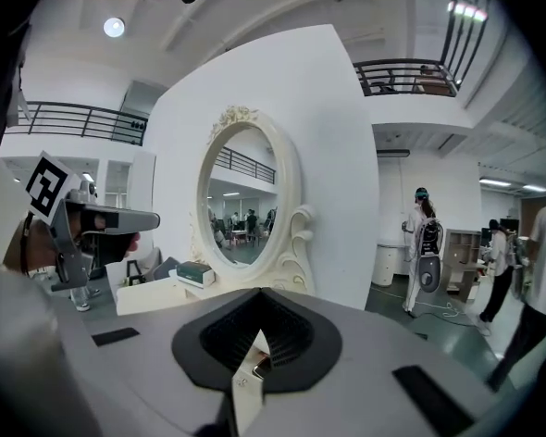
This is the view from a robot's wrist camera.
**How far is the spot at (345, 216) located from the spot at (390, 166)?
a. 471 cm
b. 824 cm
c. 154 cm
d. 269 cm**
d

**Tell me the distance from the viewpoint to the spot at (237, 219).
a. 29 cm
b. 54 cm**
b

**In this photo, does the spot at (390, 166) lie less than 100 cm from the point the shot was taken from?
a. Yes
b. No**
b

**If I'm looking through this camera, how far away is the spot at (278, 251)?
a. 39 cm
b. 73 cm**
a

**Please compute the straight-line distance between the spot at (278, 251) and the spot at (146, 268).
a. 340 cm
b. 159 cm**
b

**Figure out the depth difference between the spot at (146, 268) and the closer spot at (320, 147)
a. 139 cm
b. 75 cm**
b

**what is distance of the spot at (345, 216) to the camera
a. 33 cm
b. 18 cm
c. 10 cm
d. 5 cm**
a

